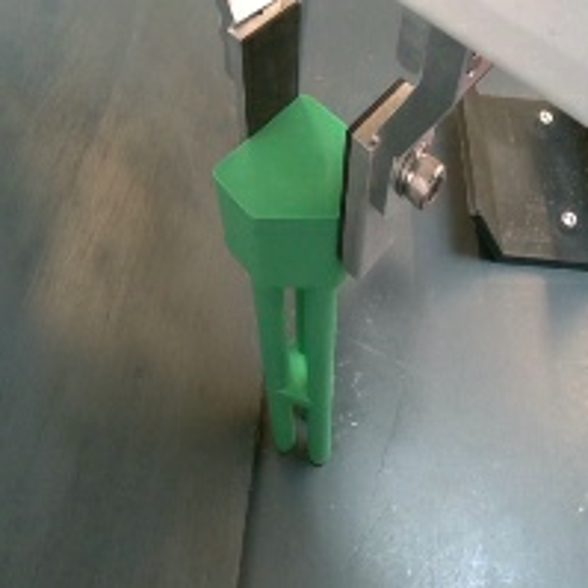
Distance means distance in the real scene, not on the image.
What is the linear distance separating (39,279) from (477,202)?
236 mm

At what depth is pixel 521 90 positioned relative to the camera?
375mm

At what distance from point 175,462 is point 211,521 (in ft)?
0.089

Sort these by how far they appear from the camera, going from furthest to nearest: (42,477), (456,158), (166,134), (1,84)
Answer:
(456,158)
(166,134)
(1,84)
(42,477)

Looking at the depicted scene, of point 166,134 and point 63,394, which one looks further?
point 166,134

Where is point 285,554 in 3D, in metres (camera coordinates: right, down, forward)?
(-0.004, 0.097, 0.230)

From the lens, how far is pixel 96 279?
204 millimetres

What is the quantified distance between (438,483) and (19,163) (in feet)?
0.759

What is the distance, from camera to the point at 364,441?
254mm

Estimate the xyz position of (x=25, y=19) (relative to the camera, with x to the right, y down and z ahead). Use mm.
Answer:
(-126, -97, 213)

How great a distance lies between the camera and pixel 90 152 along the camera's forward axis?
0.718ft

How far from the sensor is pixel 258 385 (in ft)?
0.844

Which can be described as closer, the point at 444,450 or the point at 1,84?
the point at 1,84

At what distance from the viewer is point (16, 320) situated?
0.581ft

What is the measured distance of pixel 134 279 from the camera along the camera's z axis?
21.8 cm

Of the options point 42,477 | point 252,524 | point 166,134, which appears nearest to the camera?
point 42,477

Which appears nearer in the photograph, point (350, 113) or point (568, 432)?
point (568, 432)

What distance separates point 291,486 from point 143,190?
0.455 feet

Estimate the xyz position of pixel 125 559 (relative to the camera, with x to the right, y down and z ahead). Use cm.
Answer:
(-6.7, 7.9, 18.3)

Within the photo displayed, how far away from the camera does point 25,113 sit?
7.91 inches

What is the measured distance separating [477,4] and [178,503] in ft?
0.618

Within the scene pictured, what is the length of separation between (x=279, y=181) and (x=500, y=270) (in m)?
0.216

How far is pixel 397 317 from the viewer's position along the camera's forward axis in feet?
0.939
